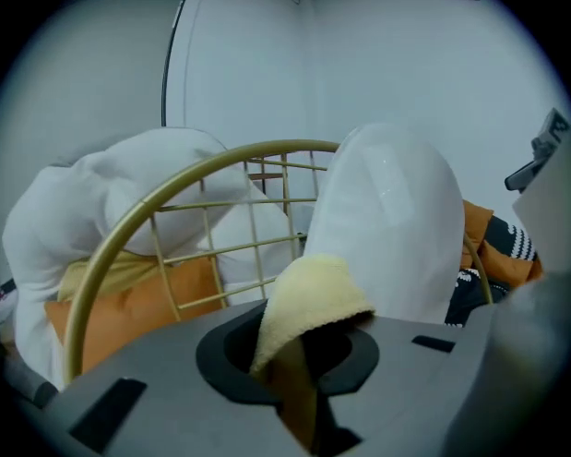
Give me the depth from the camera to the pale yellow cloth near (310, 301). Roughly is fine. That's 7 cm.
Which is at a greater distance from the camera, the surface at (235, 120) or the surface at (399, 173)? Probably the surface at (235, 120).
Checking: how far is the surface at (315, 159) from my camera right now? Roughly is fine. The depth is 113 cm.
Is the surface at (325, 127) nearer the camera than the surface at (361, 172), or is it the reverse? It looks like the surface at (361, 172) is nearer.
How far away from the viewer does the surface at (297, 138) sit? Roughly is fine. About 102 cm from the camera.
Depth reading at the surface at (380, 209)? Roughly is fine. Somewhere near 16 cm.
